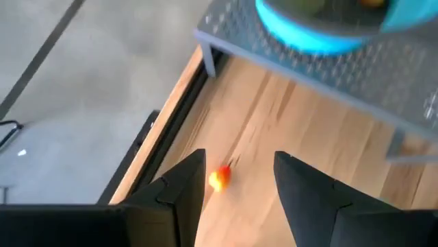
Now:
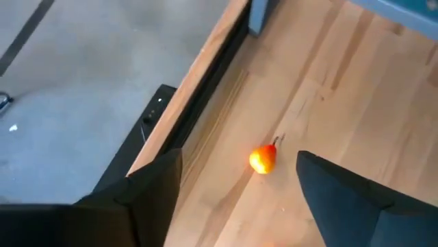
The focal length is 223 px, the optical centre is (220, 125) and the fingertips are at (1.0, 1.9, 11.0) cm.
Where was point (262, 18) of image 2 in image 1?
[213, 69]
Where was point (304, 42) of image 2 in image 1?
[253, 82]
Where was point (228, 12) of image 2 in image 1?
[191, 64]
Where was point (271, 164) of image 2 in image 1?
[226, 183]
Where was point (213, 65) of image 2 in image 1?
[179, 104]
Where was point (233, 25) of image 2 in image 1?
[193, 74]
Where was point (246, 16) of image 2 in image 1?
[203, 67]
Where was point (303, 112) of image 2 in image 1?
[254, 138]
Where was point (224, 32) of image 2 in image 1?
[187, 78]
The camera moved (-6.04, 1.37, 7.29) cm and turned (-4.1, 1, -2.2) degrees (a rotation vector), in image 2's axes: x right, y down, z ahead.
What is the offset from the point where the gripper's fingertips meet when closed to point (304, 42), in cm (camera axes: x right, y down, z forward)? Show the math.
In image 1: (253, 82)
Lens distortion: small
Corrected for the turn = (253, 82) rotated by (4.1, -1, 2.2) degrees = (251, 67)
Shift in x = 251 - 304 = -53 px
Pixels from centre = 251 - 220 = 31 px
Depth = (focal length × move right - pixels from centre × move ahead) / shift = (223 × (-6.04) - 31 × 7.29) / (-53) = (-1346.92 - 225.99) / (-53) = -1572.91 / (-53) = 29.7 cm
Right of the camera ≈ 11.4 cm
Down from the camera ≈ -11.2 cm
Offset = (right, down, depth) - fingertips = (11.4, -11.2, 29.7) - (1.0, 1.9, 11.0) = (10.4, -13.1, 18.7) cm
Between the fingers? no
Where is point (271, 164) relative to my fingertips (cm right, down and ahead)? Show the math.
In image 1: (226, 183)
Lens distortion: small
Corrected for the turn = (226, 183) rotated by (4.1, -1, 2.2) degrees = (220, 166)
Shift in x = 220 - 271 = -51 px
Pixels from centre = 220 - 220 = 0 px
Depth = (focal length × move right - pixels from centre × move ahead) / shift = (223 × (-6.04) - 0 × 7.29) / (-51) = (-1346.92 - 0) / (-51) = -1346.92 / (-51) = 26.4 cm
Right of the camera = (x - centre x) × depth / focal length = (271 - 220) × 26.4 / 223 = 6.0 cm
Down from the camera = (y - centre y) × depth / focal length = (164 - 125) × 26.4 / 223 = 4.6 cm
Offset = (right, down, depth) - fingertips = (6.0, 4.6, 26.4) - (1.0, 1.9, 11.0) = (5.0, 2.7, 15.4) cm
Between the fingers? no
